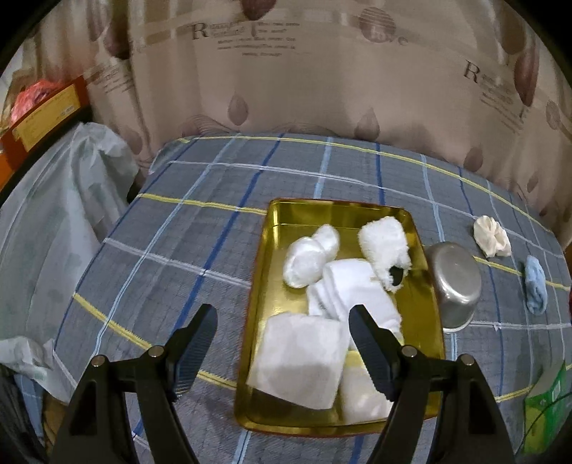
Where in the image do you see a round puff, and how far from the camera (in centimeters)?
(309, 255), 21.7 centimeters

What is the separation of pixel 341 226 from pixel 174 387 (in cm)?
26.1

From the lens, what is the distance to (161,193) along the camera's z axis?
1.138ft

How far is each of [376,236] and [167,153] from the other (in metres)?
0.50

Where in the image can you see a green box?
(547, 400)

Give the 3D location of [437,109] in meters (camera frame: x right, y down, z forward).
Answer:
(0.313, -0.278, 0.294)

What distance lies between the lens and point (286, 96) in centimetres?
37.4

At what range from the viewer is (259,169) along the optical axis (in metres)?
0.37

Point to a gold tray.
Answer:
(266, 264)

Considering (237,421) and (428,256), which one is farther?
(428,256)

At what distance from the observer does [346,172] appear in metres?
0.36

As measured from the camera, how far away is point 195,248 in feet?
0.89

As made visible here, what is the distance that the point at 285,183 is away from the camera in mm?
343

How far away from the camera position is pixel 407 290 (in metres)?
0.22

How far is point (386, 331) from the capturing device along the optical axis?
0.08 meters

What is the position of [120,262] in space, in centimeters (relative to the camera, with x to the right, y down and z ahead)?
(-23.7, 2.4, 25.7)

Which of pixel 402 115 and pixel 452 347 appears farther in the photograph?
pixel 402 115

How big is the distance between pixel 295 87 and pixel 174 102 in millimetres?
284

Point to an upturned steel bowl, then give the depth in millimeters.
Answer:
(456, 286), 185 millimeters

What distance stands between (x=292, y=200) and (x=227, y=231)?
9.8cm

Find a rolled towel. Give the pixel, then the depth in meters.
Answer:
(354, 289), 0.184 meters

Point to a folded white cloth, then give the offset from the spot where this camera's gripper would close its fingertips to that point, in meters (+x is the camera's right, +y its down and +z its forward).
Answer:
(300,359), offset (0.016, 0.058, 0.033)

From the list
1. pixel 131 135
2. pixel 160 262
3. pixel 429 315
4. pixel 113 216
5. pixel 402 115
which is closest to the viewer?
pixel 429 315
